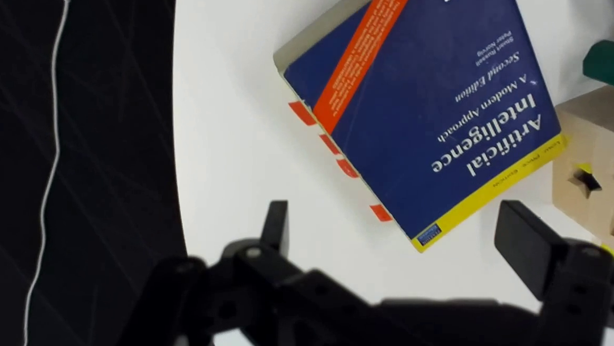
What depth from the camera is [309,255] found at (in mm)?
445

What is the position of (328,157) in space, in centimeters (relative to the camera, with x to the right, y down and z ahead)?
(2.2, -1.6, 38.9)

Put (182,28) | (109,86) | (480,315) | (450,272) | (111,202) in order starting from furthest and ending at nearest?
(111,202) → (109,86) → (450,272) → (182,28) → (480,315)

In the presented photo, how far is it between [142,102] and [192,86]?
908 millimetres

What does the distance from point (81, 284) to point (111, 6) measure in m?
0.993

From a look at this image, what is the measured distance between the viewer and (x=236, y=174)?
0.381 metres

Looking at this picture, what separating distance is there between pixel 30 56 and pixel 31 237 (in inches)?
24.52

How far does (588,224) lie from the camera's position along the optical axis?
431 mm

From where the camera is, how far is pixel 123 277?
1.442 m

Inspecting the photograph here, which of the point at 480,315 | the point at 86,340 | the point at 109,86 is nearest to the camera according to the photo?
the point at 480,315

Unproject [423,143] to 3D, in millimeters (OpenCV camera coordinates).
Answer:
(105, -26, 346)

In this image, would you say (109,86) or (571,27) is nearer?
(571,27)

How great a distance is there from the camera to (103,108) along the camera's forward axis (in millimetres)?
1143

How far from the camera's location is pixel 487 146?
0.363 m

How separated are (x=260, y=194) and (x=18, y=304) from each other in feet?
5.028

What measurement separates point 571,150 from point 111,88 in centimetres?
112.0

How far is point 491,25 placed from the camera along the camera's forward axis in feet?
1.008

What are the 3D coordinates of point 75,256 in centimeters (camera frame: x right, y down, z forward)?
(-81.0, 29.1, 138.2)

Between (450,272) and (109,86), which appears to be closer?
(450,272)

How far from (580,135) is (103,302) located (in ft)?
5.301

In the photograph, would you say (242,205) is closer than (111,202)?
Yes

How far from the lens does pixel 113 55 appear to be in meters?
1.075

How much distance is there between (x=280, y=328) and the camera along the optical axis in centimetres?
9.8
